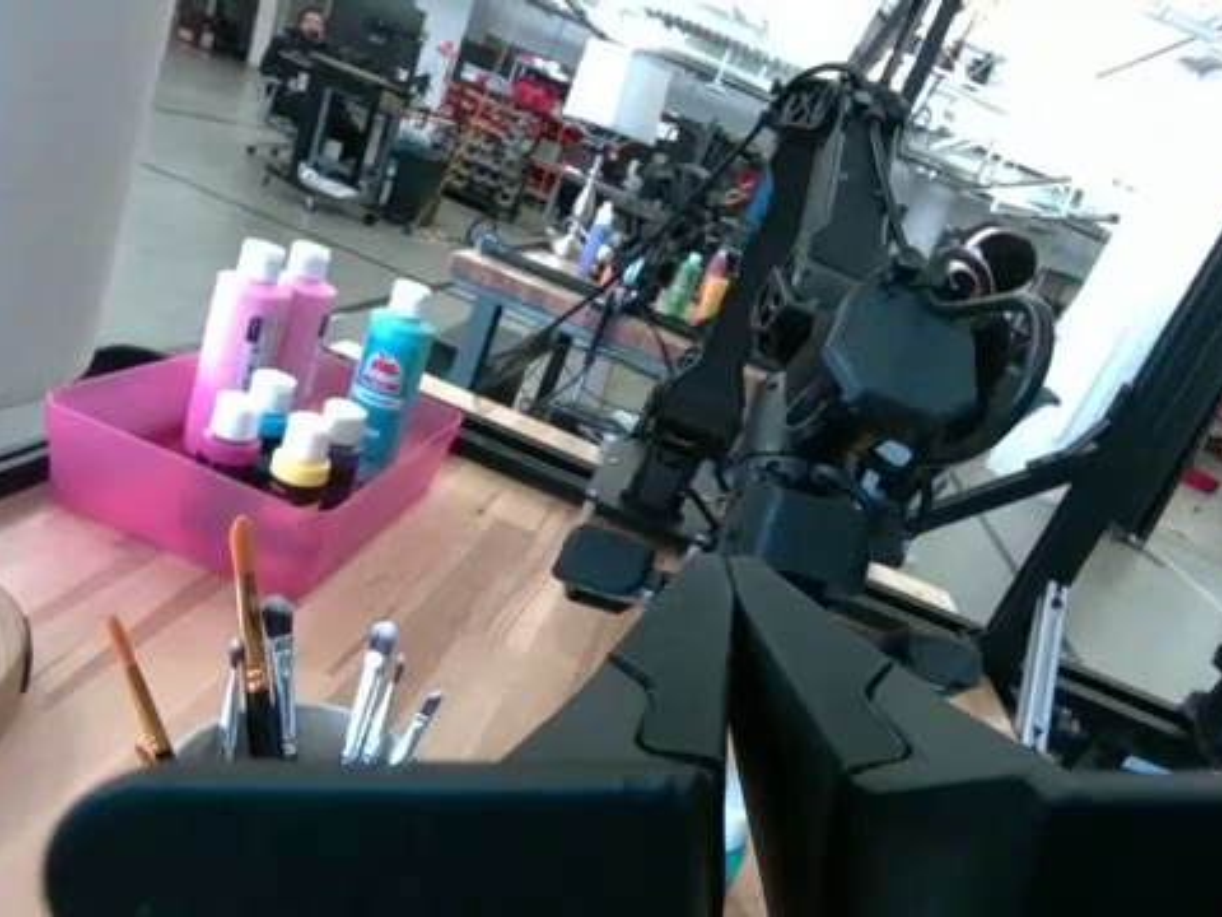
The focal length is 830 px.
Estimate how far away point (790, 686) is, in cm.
7.2
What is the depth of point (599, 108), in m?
2.348
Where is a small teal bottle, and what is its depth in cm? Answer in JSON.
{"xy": [393, 365], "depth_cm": 63.4}
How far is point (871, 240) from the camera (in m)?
0.458
